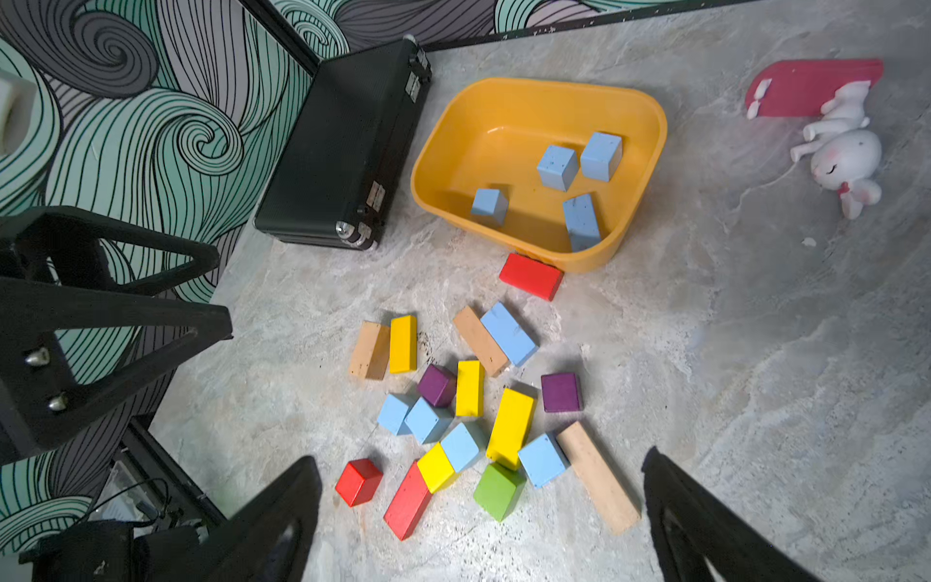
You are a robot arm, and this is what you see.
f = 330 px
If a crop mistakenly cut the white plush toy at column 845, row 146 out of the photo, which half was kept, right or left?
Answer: Left
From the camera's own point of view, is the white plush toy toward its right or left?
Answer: Right
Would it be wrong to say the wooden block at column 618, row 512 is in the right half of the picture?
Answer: No
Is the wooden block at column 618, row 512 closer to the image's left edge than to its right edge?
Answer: No
